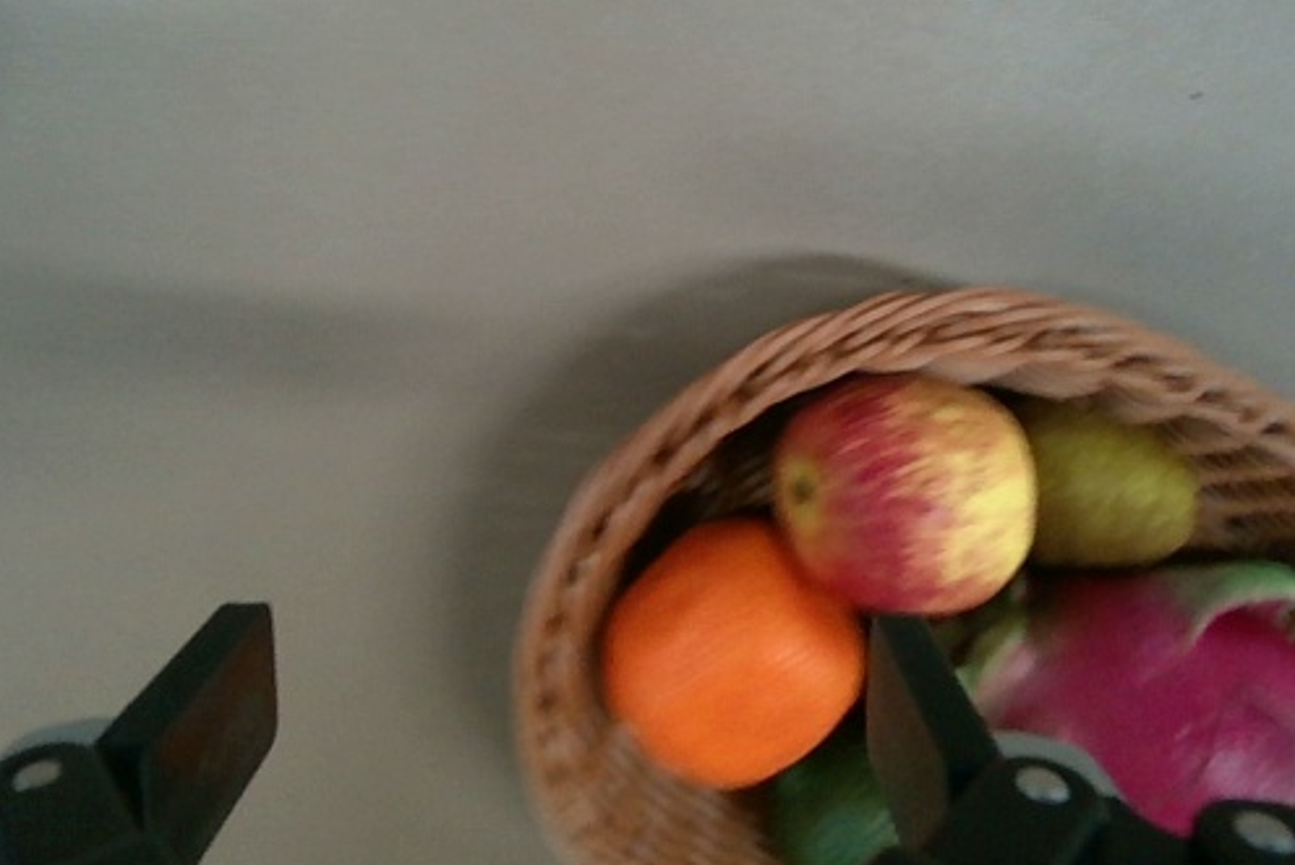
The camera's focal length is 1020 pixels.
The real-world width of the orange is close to 7.0 cm.
